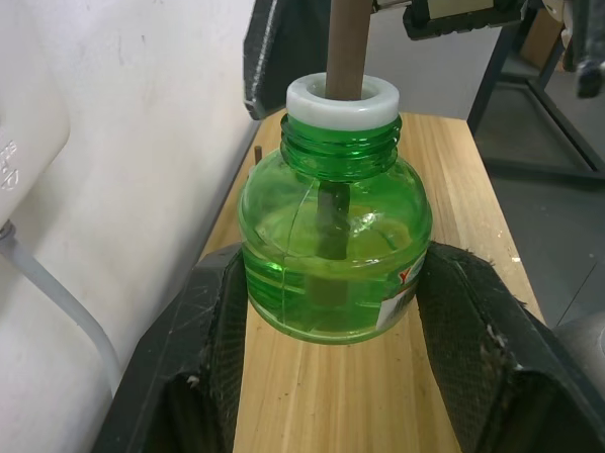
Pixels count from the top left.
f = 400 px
which farther point <177, 159> vs point <468, 179> = point <468, 179>
point <470, 359> z-depth = 6.8 centimetres
point <468, 179> to point <470, 359> straight line = 42.1 centimetres
point <131, 85> range from camera = 25.2 centimetres
point-to-point distance point <487, 228>–point <445, 342> = 34.9 centimetres
depth reading for point <487, 228> = 39.3 centimetres
depth at point <445, 342> = 7.9 centimetres
